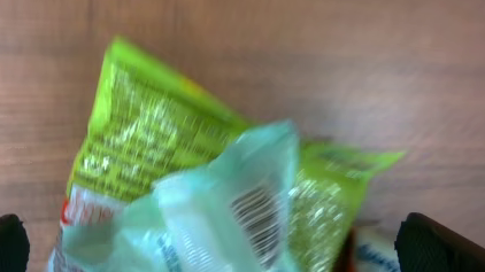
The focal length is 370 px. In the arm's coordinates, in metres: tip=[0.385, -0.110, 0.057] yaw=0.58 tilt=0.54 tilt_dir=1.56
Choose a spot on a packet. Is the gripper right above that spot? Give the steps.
Packet: at (189, 251)
Going straight down, the gripper lands at: (185, 206)
Offset right in the picture ≈ 0.001 m
Offset up in the picture ≈ -0.015 m
Picture right, in the arm's axes = (cos(yaw), sin(yaw)) = (cos(0.58), sin(0.58)) = (0.836, 0.548)
Picture up, in the arm's axes = (-sin(yaw), cos(yaw)) = (-0.548, 0.836)
Move = offset right · picture right + offset up · picture up = 0.001 · (0.836, 0.548) + (-0.015) · (-0.548, 0.836) = (0.009, -0.012) m
Target = tip + move = (0.385, -0.110) + (0.009, -0.012) = (0.394, -0.122) m
Length of the move = √(0.009² + (-0.012)²) = 0.015 m
Lined up (within 0.02 m)? 0.015 < 0.02, so yes
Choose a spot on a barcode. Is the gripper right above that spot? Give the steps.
Barcode: at (255, 207)
Going straight down, the gripper lands at: (185, 206)
Offset right in the picture ≈ 0.023 m
Offset up in the picture ≈ -0.001 m
Picture right, in the arm's axes = (cos(yaw), sin(yaw)) = (cos(0.58), sin(0.58)) = (0.836, 0.548)
Picture up, in the arm's axes = (-sin(yaw), cos(yaw)) = (-0.548, 0.836)
Move = offset right · picture right + offset up · picture up = 0.023 · (0.836, 0.548) + (-0.001) · (-0.548, 0.836) = (0.020, 0.012) m
Target = tip + move = (0.385, -0.110) + (0.020, 0.012) = (0.405, -0.098) m
Length of the move = √(0.020² + 0.012²) = 0.023 m
Lined up (within 0.02 m)? 0.023 ≥ 0.02, so no
